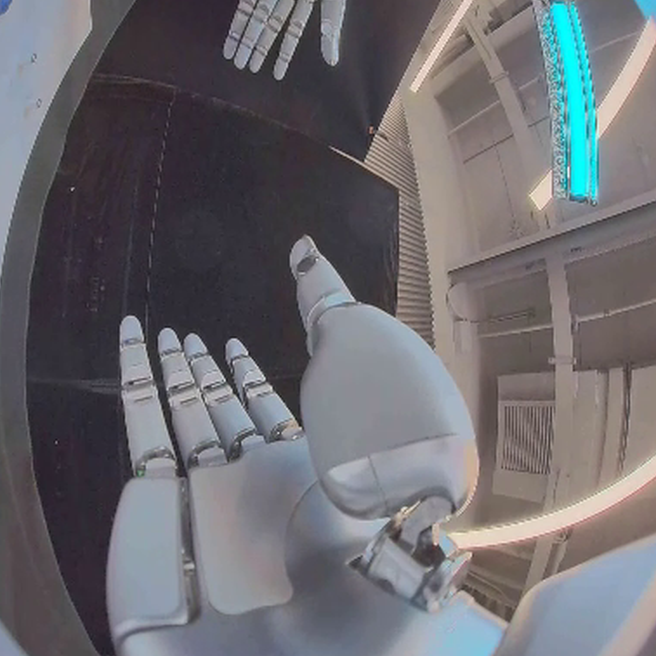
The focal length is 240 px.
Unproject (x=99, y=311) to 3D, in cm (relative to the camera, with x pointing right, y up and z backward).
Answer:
(-62.6, 2.0, -45.3)

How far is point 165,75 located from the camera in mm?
475

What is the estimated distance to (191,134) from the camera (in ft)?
1.88

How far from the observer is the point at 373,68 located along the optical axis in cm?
83.7

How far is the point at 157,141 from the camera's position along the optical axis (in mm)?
525

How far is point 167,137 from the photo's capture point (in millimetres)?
532

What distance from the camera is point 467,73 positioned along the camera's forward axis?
183.9 cm

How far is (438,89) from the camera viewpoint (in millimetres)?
2124

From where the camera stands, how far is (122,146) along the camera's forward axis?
456mm

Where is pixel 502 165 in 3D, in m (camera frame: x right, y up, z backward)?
(1.977, 1.372, -1.940)

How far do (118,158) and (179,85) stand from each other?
11.49 inches

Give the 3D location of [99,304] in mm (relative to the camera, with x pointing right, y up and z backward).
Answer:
(-627, 35, -453)

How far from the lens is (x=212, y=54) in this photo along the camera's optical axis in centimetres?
52.6

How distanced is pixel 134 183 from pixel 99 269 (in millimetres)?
238
